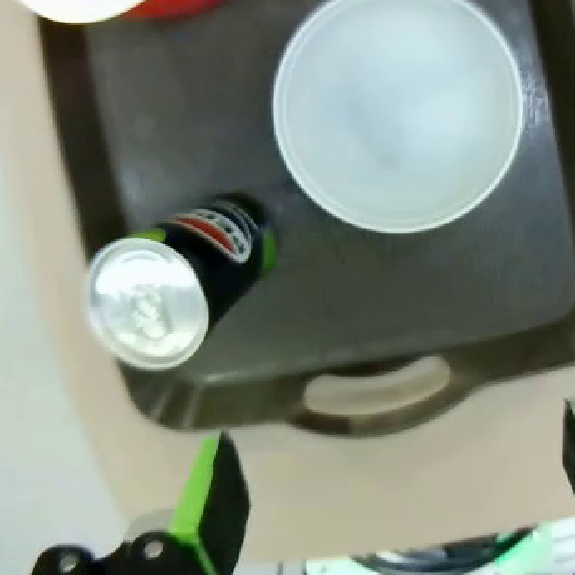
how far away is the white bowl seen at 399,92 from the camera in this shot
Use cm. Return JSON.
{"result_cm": 28.0}
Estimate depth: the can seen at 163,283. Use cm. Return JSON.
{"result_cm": 21.5}
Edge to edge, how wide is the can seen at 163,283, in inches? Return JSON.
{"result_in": 1.9}
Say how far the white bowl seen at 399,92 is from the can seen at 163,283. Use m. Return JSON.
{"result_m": 0.139}
